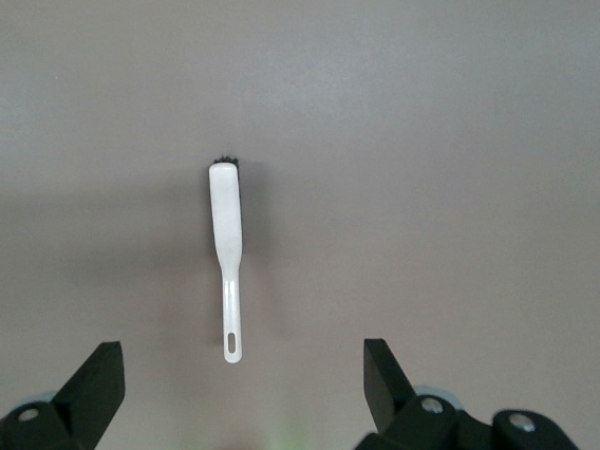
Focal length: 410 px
[request] Down or up in the picture: which way must the narrow handle seen at (x=231, y=294) go to end up at the brush seen at (x=224, y=190)?
[reply] up
[request] if the gripper shifts left, is it moving away from the narrow handle seen at (x=231, y=294)? Yes or no?
[reply] no
[request] Which way — right or left — should the gripper move to line up with the brush seen at (x=224, y=190)?
[reply] left
[request] If we drive the gripper forward 600 mm, do the fingertips go past the point where they'd be even with the narrow handle seen at (x=231, y=294)? Yes or no?
[reply] yes
[request] After a forward step of 800 mm, would the gripper's fingertips sit beyond the brush seen at (x=224, y=190)? Yes or no?
[reply] yes
